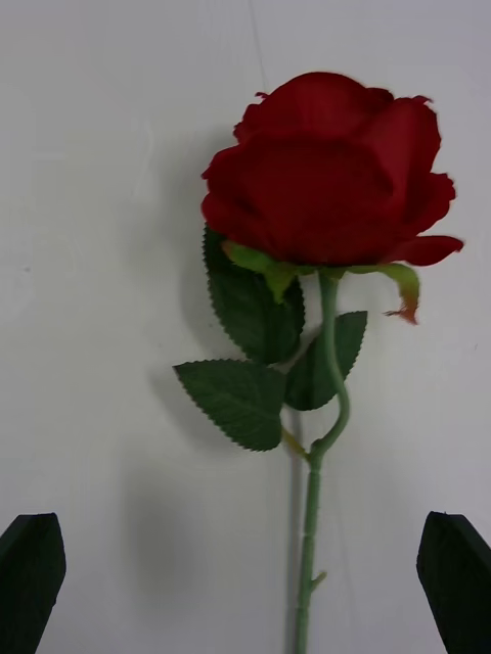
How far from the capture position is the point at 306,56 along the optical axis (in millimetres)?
187

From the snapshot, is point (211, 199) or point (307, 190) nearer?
point (307, 190)

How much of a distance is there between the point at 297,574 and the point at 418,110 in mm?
199

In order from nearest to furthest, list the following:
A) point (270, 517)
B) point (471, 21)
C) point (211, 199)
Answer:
point (211, 199) < point (270, 517) < point (471, 21)

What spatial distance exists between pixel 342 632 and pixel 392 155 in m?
0.217

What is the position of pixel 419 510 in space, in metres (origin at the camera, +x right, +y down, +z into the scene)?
(0.094, 0.098, 0.212)

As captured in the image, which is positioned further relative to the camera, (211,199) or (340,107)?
(211,199)

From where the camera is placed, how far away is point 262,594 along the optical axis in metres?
0.182

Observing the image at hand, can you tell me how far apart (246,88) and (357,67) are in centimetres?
6.3

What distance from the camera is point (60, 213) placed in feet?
0.500

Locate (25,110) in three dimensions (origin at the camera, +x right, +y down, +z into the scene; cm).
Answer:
(-8.1, -8.1, 14.8)

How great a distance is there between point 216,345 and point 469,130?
0.614ft

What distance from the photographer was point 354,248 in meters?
0.130

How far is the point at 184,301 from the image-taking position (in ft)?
0.554

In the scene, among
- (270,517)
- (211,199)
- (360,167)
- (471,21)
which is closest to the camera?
(360,167)

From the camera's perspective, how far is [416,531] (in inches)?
8.33

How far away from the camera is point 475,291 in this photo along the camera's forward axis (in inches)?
8.81

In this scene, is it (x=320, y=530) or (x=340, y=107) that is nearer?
(x=340, y=107)

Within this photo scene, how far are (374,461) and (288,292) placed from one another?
0.329ft

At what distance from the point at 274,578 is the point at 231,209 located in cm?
16.5

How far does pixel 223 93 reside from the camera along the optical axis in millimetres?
173

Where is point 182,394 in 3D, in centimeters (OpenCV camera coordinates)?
(-2.6, 2.8, 16.9)

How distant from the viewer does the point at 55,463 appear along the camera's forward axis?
6.01 inches
